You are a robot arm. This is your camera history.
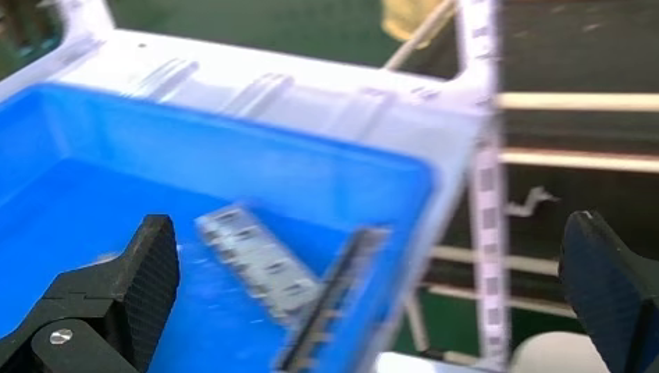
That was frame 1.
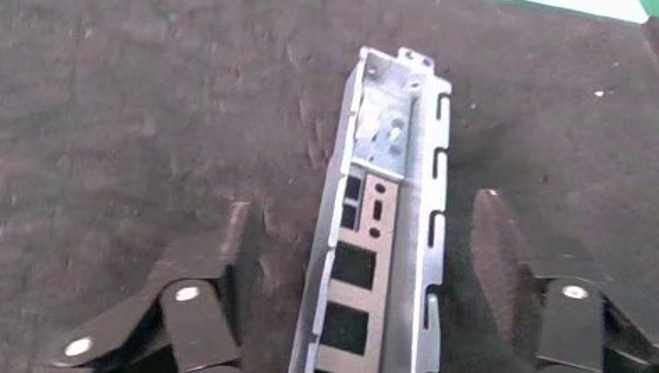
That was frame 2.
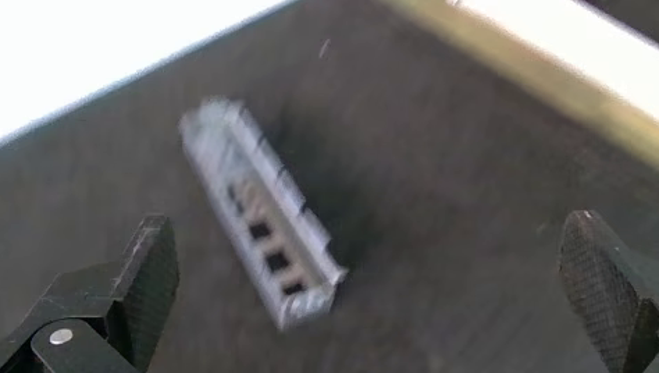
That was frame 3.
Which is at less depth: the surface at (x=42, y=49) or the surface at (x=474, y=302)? surface at (x=474, y=302)
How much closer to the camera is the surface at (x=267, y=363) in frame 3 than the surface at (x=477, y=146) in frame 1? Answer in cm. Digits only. 23.1
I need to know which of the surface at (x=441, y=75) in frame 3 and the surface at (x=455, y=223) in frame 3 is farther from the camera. surface at (x=441, y=75) in frame 3
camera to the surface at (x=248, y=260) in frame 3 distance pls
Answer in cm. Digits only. 31.3
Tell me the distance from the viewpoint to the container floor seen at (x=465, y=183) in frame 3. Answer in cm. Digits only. 35.8
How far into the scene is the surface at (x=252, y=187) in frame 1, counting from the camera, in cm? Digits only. 45.3
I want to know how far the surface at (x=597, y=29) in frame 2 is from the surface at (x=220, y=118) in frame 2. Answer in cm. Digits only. 19.4
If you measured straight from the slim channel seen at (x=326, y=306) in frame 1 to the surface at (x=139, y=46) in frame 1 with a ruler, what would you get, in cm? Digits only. 45.3
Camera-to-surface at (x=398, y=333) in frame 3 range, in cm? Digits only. 30.0
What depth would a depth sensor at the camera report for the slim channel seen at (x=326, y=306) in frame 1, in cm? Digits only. 36.8
